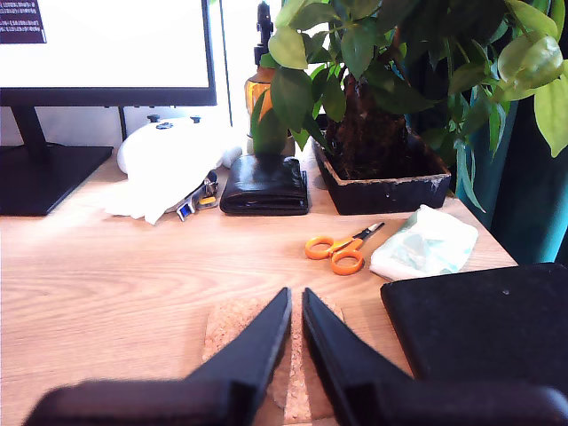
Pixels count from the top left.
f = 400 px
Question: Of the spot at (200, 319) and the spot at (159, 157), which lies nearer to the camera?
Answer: The spot at (200, 319).

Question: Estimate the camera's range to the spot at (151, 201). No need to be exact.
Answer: 43 cm.

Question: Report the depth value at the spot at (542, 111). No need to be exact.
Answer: 35 cm.

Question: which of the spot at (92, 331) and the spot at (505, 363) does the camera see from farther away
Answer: The spot at (92, 331).

